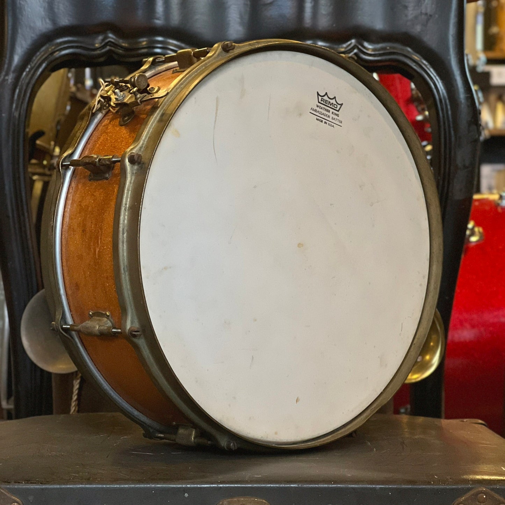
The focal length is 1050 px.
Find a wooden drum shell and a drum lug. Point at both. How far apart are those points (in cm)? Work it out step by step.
Wooden drum shell: pixel (99, 264), depth ≈ 95.8 cm
Drum lug: pixel (95, 325), depth ≈ 96.1 cm
Gap across the image ≈ 5.6 cm
Depth gap = 96.1 - 95.8 = 0.3 cm
Distance = √(gap across the image² + depth gap²) = √(5.6² + 0.3²) = 5.6 cm
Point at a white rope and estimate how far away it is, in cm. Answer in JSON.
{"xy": [75, 393], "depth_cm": 123.3}
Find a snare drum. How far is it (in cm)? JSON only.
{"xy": [245, 246], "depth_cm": 97.5}
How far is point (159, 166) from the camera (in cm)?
93.3
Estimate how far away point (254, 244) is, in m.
0.980
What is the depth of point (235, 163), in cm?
97.5
